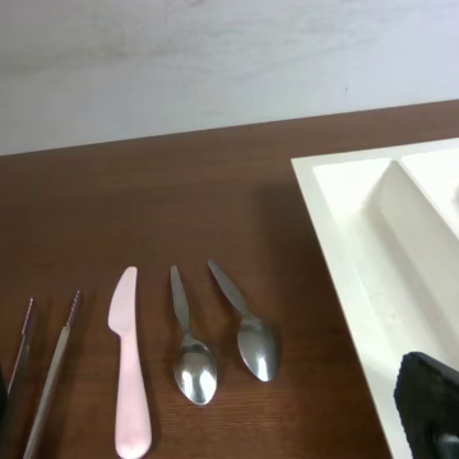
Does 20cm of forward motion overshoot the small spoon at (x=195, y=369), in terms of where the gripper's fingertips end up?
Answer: Yes.
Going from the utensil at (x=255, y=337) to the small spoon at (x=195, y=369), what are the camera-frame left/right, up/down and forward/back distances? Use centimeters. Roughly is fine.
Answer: Left: 4cm, down: 2cm and back: 1cm.
